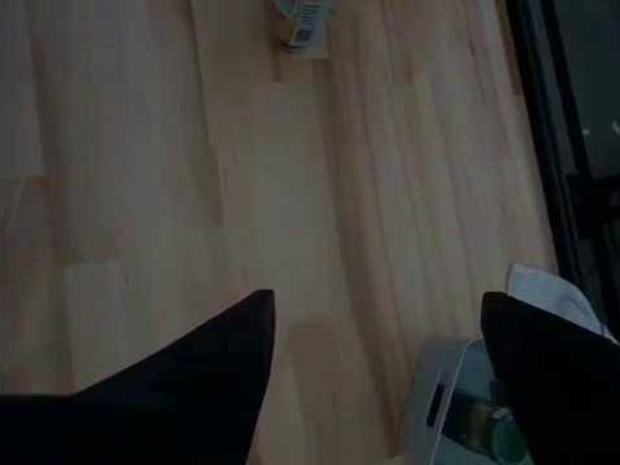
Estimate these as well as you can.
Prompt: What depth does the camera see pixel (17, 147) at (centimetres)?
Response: Its depth is about 37.7 centimetres.

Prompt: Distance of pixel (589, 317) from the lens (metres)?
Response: Close to 0.459 metres.

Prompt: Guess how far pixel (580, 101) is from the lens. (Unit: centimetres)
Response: 166.3 centimetres, roughly.

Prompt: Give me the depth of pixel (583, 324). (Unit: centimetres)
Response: Looks like 45.6 centimetres.

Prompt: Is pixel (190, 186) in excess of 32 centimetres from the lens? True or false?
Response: true

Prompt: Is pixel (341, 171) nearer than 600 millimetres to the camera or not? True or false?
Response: true

